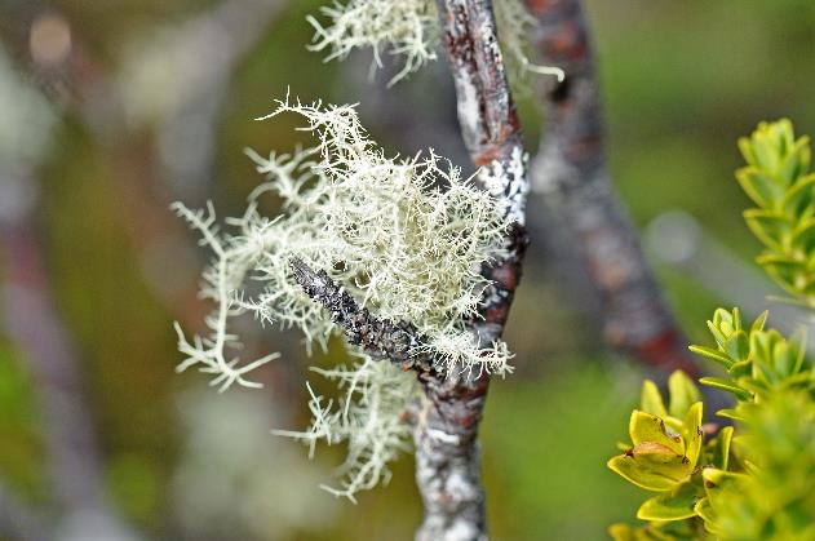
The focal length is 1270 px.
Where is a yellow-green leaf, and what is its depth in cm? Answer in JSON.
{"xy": [654, 431], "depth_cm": 16.1}
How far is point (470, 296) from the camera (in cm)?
17.0
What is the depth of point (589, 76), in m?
0.229
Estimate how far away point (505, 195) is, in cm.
17.6
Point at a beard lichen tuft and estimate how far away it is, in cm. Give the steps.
Location: (363, 253)
Edges: (336, 106), (371, 486)
Size in the image = √((371 - 336)² + (486 - 106)²) = 382 px
Physical size ≈ 5.3 cm
Depth = focal length × physical size / size in the image = 1270 × 5.3 / 382 = 17.6 cm
